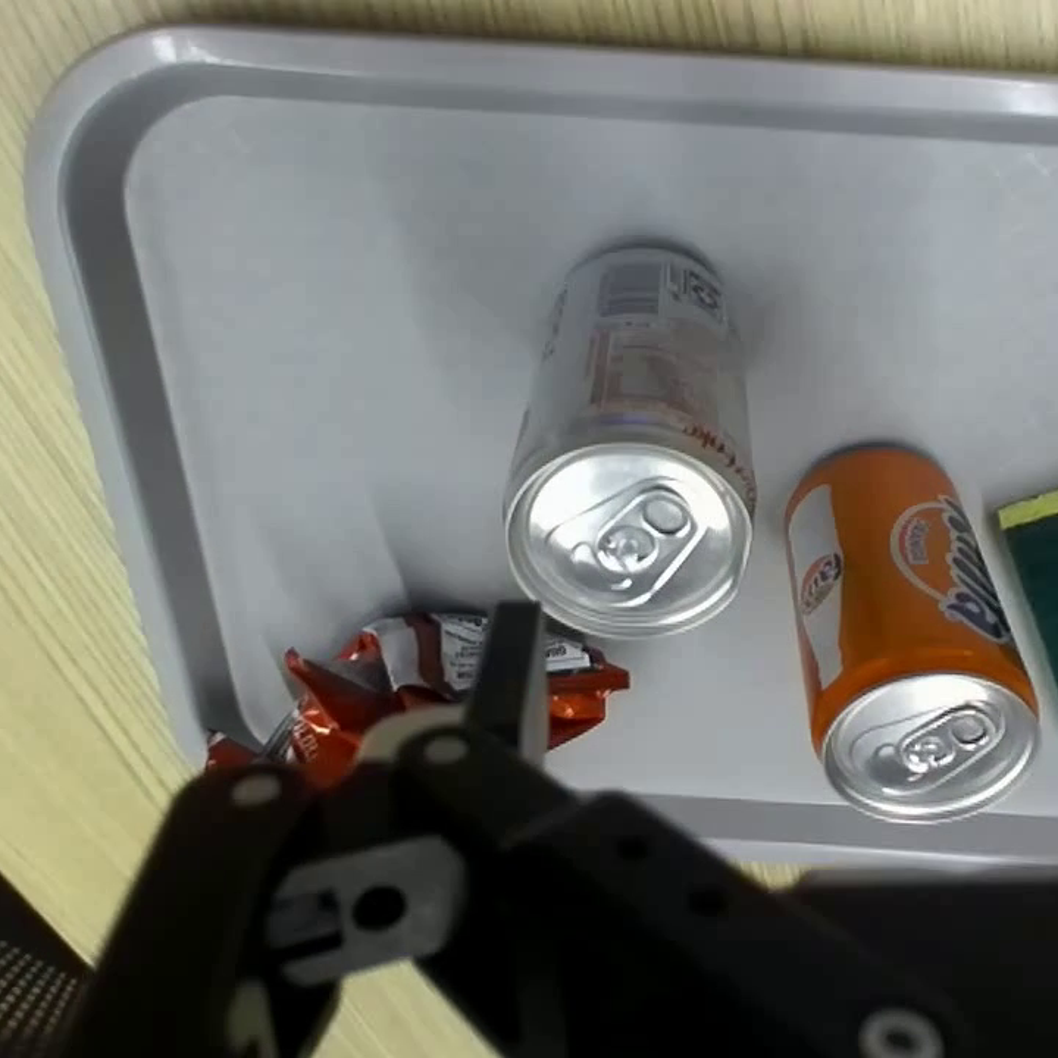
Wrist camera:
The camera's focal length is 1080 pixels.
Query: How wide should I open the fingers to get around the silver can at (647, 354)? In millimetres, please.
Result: 52 millimetres.
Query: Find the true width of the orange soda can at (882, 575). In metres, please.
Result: 0.052 metres.
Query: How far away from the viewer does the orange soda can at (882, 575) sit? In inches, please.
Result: 10.9 inches.
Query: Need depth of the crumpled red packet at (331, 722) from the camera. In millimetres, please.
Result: 331 millimetres.
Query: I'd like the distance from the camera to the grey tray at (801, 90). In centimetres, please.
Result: 25.8 centimetres.
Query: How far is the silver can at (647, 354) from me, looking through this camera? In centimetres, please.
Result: 24.5 centimetres.
